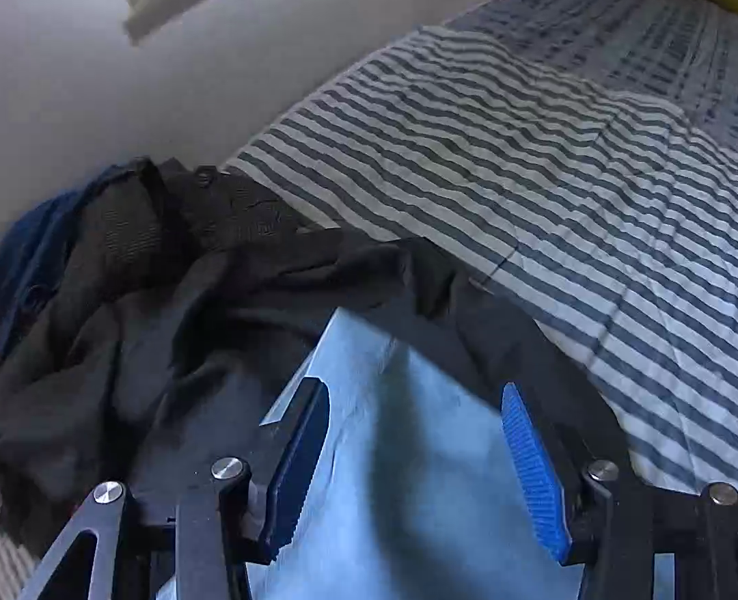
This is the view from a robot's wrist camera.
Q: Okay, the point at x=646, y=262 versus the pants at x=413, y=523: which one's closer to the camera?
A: The pants at x=413, y=523.
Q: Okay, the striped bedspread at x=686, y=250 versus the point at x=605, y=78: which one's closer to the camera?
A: The striped bedspread at x=686, y=250.
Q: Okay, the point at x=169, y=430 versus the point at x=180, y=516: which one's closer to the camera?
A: The point at x=180, y=516.
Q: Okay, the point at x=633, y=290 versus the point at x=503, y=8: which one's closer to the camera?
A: The point at x=633, y=290.
